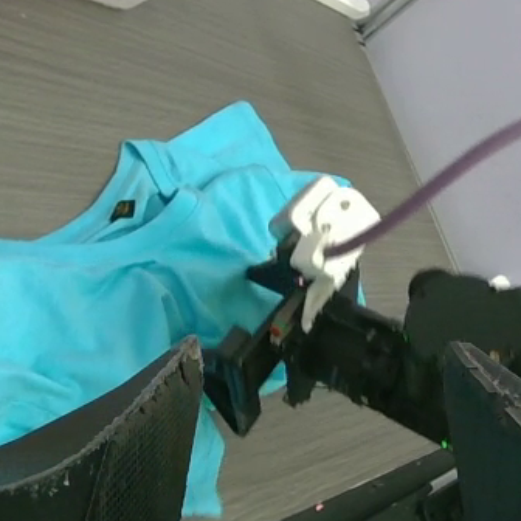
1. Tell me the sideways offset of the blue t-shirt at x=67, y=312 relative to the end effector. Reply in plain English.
For the fingers to line up with the blue t-shirt at x=67, y=312, the hand should shift 16 centimetres to the left.
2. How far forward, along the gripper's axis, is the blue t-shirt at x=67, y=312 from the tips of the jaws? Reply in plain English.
The approach depth from the fingertips to the blue t-shirt at x=67, y=312 is about 14 centimetres.
